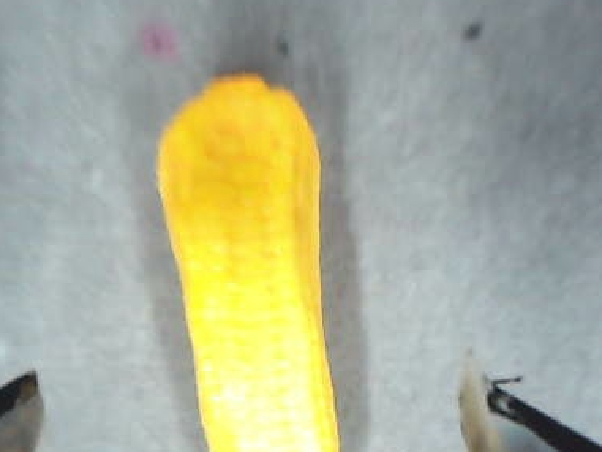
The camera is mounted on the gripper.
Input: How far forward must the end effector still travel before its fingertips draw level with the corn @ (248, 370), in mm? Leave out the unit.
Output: 37
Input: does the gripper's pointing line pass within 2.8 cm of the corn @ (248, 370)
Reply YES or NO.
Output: YES
